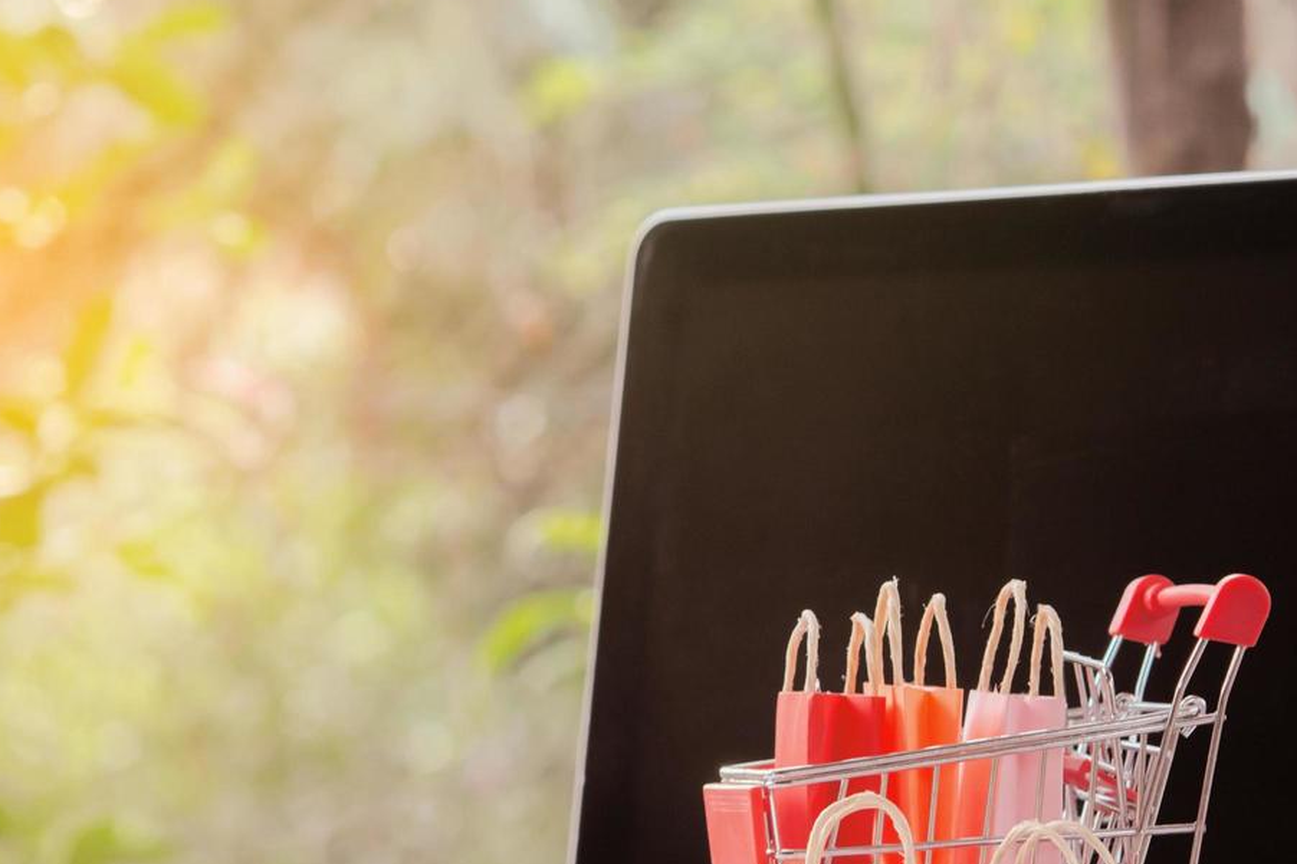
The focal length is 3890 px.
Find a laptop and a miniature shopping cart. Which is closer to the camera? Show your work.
Laptop: at (1070, 479), depth: about 95.5 cm
Miniature shopping cart: at (1092, 795), depth: about 78.8 cm
Compare the depths: 78.8 < 95.5
Closer to the camera: miniature shopping cart
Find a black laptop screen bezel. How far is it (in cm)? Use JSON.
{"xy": [1067, 229], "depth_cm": 96.9}
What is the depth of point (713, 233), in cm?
102.2
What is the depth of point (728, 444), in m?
1.010
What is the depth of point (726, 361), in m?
1.017
